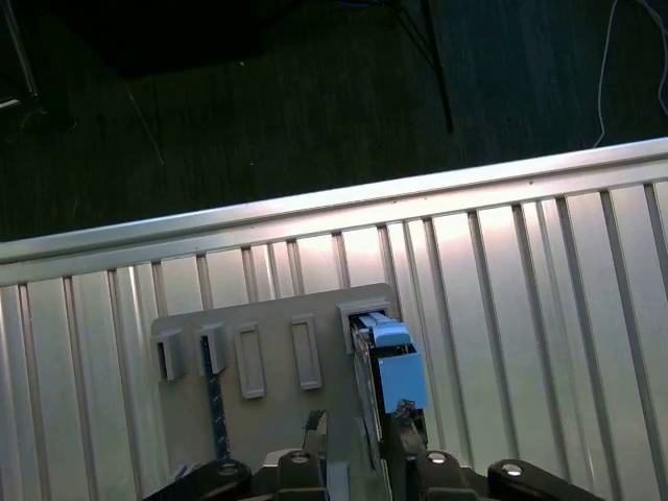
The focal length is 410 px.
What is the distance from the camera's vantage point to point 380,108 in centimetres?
120.0

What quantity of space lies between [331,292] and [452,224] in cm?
12.1

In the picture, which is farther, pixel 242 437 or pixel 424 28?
pixel 424 28

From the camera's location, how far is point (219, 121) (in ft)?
3.909

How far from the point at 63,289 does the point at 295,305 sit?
0.665ft

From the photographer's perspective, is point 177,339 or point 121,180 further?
point 121,180

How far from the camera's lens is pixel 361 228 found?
0.359 meters

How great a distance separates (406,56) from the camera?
47.77 inches

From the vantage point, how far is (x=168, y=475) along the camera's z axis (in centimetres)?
33.4

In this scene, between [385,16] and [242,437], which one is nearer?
[242,437]

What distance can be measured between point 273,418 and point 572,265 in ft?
0.940

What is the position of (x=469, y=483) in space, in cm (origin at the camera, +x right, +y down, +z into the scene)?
(3.5, 5.9, 10.5)

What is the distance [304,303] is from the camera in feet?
1.137

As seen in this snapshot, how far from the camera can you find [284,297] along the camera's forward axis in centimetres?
34.8

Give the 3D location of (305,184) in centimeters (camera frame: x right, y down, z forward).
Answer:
(-8.2, -20.2, 118.0)

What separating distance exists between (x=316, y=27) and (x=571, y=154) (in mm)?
1066

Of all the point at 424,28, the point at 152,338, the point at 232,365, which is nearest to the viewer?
the point at 152,338

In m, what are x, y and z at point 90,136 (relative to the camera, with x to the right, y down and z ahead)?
(-0.710, -0.346, 1.190)

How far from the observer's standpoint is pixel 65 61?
1199 millimetres

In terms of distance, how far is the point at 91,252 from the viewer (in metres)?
0.359

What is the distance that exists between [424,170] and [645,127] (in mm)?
685

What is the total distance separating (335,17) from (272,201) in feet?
3.559

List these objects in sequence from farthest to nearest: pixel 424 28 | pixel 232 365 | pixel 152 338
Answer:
pixel 424 28 > pixel 232 365 > pixel 152 338
